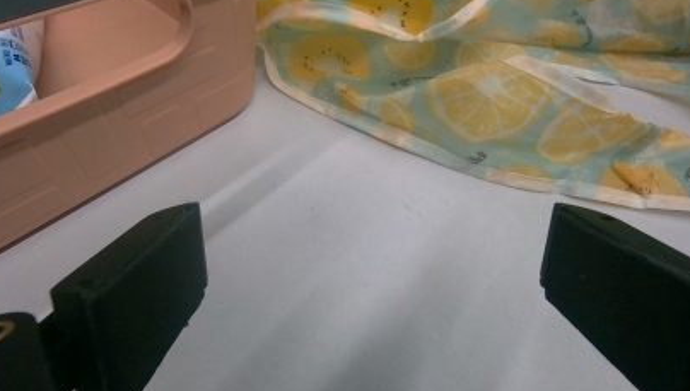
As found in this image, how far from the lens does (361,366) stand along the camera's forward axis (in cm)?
13.0

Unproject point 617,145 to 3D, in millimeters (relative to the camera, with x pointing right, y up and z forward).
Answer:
(150, 27, 205)

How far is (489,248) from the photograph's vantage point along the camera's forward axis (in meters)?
0.165

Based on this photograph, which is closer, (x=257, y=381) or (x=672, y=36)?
(x=257, y=381)

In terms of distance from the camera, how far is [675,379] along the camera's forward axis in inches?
2.44

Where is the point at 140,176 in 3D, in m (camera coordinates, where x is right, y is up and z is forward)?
(-0.090, 0.008, 0.161)

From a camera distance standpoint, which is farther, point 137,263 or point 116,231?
point 116,231

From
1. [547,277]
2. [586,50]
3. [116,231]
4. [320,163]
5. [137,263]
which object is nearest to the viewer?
[137,263]

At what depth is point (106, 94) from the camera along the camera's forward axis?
122mm

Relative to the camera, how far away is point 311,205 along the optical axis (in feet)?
0.543

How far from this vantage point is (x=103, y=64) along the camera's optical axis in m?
0.194

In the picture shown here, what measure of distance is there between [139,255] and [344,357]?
0.087 metres

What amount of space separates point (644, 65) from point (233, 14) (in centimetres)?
28.5

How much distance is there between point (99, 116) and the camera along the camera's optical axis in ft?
0.412

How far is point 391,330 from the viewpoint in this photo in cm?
13.9

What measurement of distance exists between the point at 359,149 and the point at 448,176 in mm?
46

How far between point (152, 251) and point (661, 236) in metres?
0.220

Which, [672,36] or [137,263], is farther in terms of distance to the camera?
[672,36]

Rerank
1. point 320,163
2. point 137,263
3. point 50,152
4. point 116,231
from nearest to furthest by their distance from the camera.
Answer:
point 137,263
point 50,152
point 116,231
point 320,163

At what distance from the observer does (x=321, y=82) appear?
0.684 ft

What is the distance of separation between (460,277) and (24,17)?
0.534 feet

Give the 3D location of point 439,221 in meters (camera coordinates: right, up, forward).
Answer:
(0.043, -0.012, 0.169)

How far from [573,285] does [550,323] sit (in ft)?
0.264
